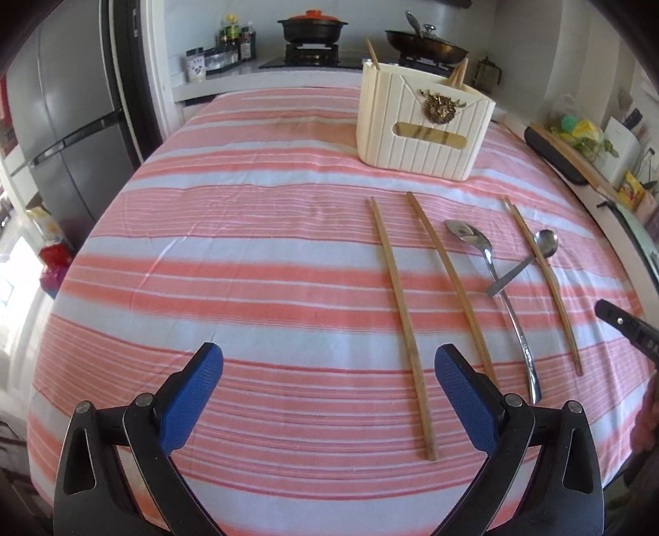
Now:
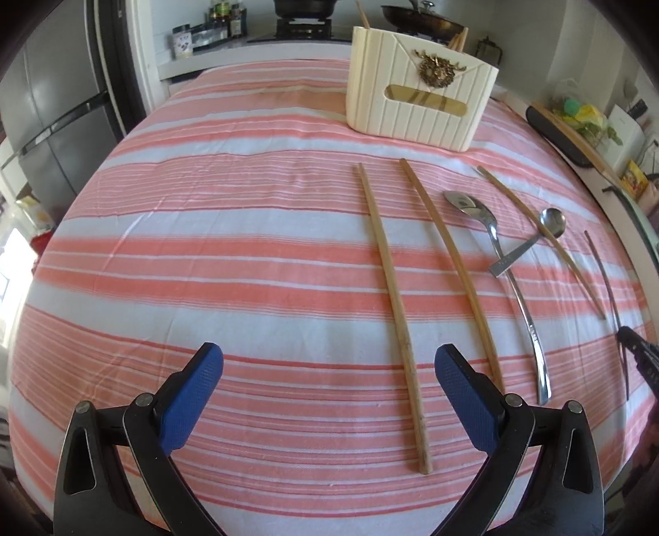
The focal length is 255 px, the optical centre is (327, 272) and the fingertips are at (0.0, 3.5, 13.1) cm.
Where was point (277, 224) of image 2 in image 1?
[304, 253]
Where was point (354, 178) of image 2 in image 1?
[367, 210]
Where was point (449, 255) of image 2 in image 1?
[449, 278]
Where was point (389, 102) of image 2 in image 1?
[397, 138]
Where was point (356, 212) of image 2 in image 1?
[370, 242]
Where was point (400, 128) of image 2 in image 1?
[406, 162]
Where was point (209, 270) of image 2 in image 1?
[247, 292]
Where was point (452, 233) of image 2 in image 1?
[452, 259]
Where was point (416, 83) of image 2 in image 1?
[421, 121]
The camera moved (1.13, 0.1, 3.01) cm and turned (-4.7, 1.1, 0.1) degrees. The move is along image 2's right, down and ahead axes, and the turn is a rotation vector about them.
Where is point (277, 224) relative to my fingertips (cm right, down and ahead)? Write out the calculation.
Match in image 1: (304, 253)
Lens distortion: small
Corrected for the turn = (304, 253) rotated by (4.7, -1.1, -0.1) degrees = (299, 232)
Parallax in x = 299 - 277 = 22 px
Pixels from centre = 299 - 327 = -28 px
Depth = (focal length * move right - pixels from centre * move ahead) / parallax = (255 * 1.13 - (-28) * 3.01) / 22 = (288.15 - (-84.28)) / 22 = 372.43 / 22 = 16.9 cm
Right of the camera = (x - centre x) * depth / focal length = (277 - 327) * 16.9 / 255 = -3.3 cm
Down from the camera = (y - centre y) * depth / focal length = (224 - 272) * 16.9 / 255 = -3.2 cm
Offset = (right, down, depth) - fingertips = (-3.3, -3.2, 16.9) - (0.0, 3.5, 13.1) = (-3.3, -6.7, 3.8) cm
Between the fingers? no
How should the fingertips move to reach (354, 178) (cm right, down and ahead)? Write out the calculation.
Match in image 1: (367, 210)
Lens distortion: too large to triangulate
Depth by eye ≈ 20.5 cm
Right of the camera ≈ 2.3 cm
Down from the camera ≈ -8.0 cm
Offset = (right, down, depth) - fingertips = (2.3, -8.0, 20.5) - (0.0, 3.5, 13.1) = (2.3, -11.5, 7.4) cm
Between the fingers? no
